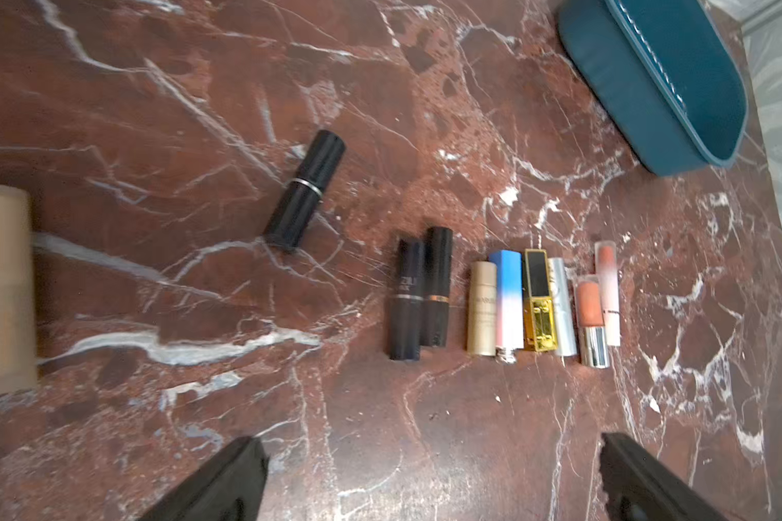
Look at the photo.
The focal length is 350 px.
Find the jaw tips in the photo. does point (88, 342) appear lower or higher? higher
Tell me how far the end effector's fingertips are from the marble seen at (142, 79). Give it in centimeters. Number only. 23.9
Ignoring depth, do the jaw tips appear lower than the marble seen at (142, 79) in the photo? yes
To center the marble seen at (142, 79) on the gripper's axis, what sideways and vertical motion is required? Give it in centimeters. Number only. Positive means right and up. -16.2, 8.4
